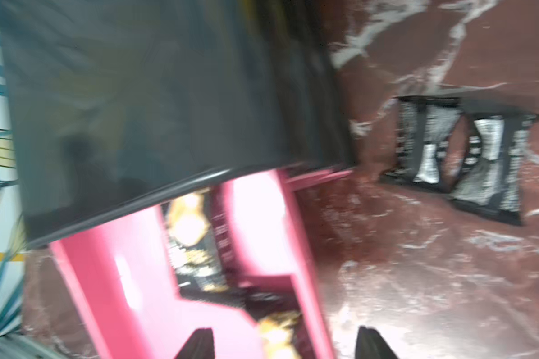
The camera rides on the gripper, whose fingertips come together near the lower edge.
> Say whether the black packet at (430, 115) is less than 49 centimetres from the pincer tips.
yes
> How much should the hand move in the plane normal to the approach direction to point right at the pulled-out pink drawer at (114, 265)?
12.8 centimetres left and 7.4 centimetres down.
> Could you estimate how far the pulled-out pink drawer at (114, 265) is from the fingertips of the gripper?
Approximately 18.4 centimetres.
